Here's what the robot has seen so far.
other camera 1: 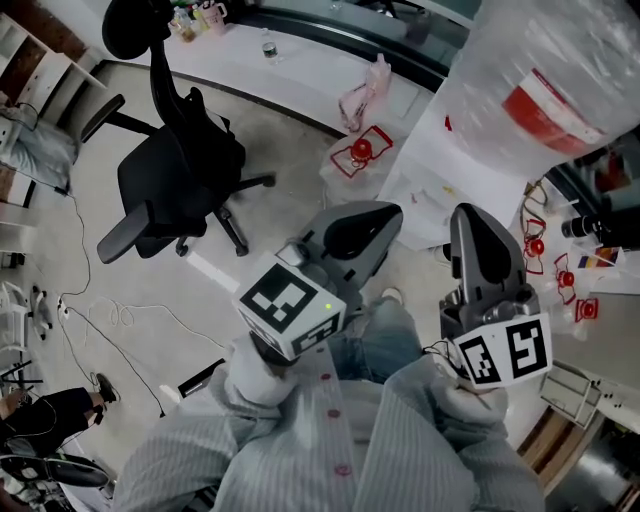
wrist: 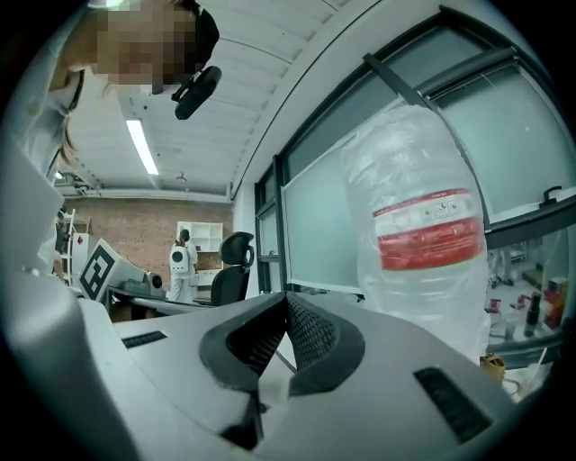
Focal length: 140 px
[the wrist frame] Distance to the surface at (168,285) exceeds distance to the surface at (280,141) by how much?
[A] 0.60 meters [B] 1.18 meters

[A]

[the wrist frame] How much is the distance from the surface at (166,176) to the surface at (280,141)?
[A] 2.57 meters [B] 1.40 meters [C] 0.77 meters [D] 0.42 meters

[A]

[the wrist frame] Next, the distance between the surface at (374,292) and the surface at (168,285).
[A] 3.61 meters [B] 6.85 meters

[A]

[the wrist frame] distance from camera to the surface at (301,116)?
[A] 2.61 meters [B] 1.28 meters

[B]

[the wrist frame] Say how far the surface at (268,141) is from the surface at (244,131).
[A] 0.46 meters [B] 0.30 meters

[A]

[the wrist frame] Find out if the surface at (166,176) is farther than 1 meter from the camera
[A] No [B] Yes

[B]

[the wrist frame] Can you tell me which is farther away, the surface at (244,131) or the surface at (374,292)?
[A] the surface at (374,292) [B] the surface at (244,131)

[B]

